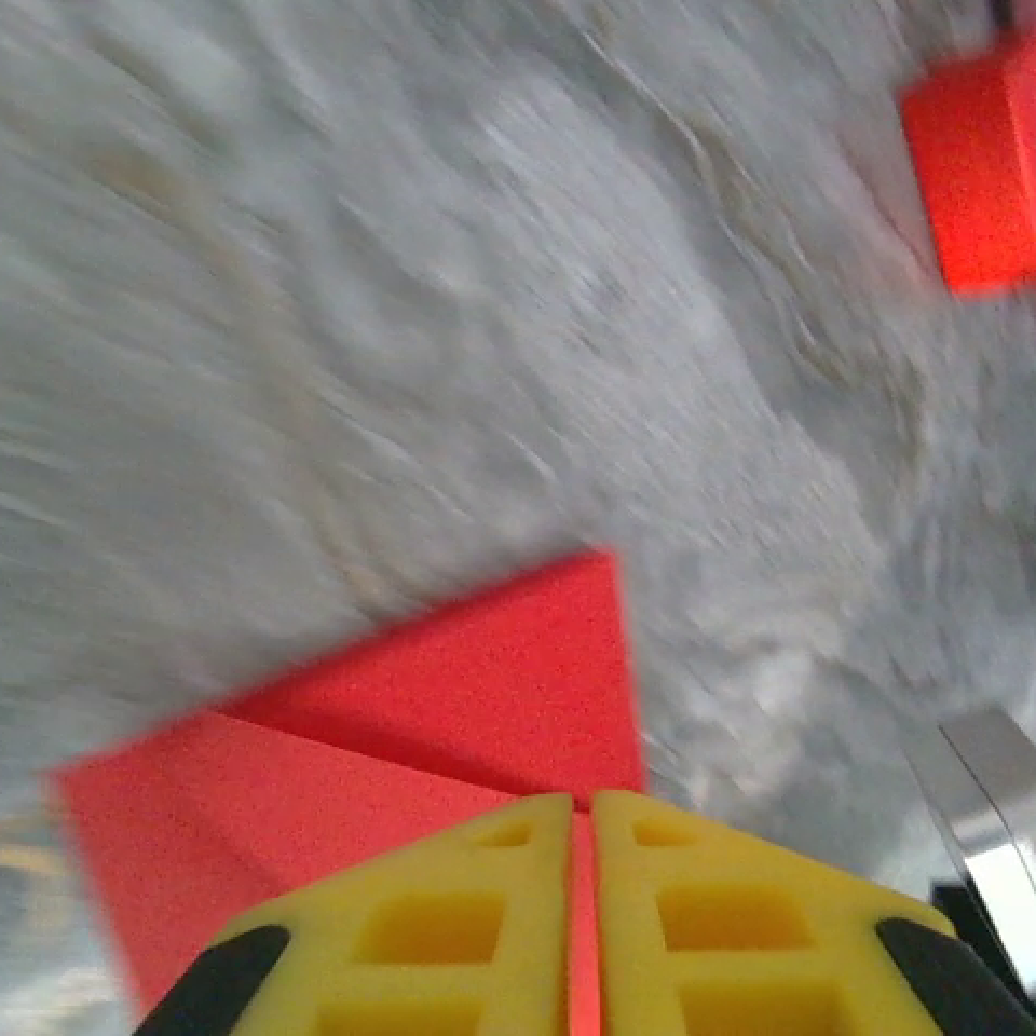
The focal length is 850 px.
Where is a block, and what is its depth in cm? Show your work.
Pixel: (987, 162)
Edge pixels: (972, 56), (1019, 288)
Apparent size = sqrt((1019 - 972)**2 + (288 - 56)**2) = 237 px
True size ~ 6.3 cm
Distance = focal length * true size / apparent size = 850 * 6.3 / 237 = 22.6 cm
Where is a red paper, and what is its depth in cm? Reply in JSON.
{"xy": [469, 691], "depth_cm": 14.7}
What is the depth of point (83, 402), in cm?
10.7
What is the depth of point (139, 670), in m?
0.11
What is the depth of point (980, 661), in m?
0.29
